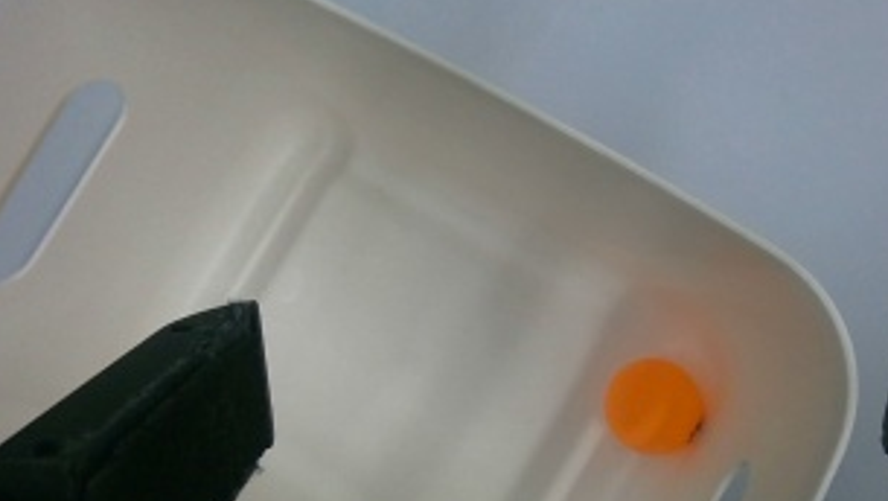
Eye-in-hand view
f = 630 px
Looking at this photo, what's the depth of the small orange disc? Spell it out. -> Twenty-seven centimetres
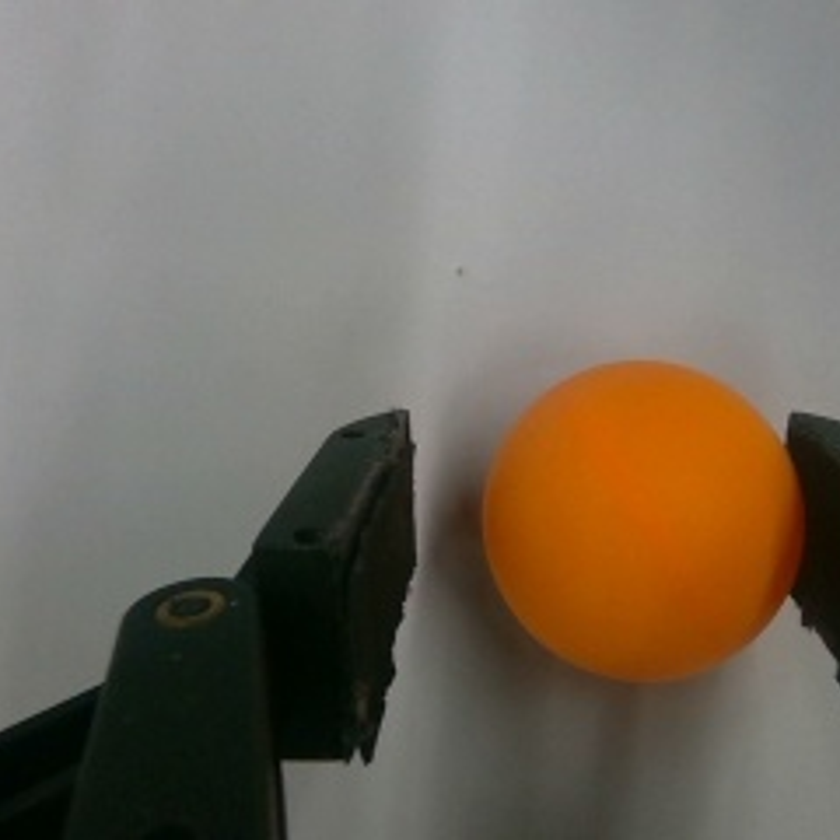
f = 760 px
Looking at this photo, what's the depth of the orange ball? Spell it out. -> Nine centimetres
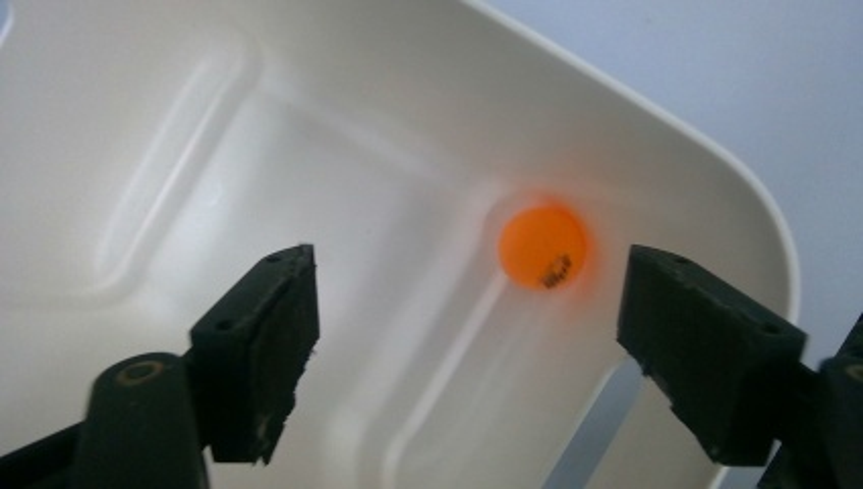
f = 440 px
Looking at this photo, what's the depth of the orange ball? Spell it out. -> Twenty-three centimetres
